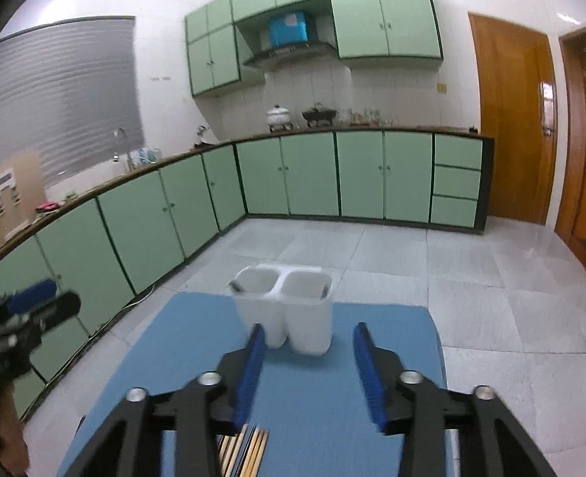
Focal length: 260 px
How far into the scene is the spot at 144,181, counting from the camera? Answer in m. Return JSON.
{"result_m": 1.42}
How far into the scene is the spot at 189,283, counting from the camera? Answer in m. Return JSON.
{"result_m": 1.59}
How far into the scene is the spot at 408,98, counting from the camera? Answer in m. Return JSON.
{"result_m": 1.89}
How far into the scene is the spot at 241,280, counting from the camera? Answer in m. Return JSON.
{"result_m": 0.40}
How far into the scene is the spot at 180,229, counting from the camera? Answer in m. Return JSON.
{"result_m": 1.74}
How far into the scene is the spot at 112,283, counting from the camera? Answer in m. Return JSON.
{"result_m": 1.26}
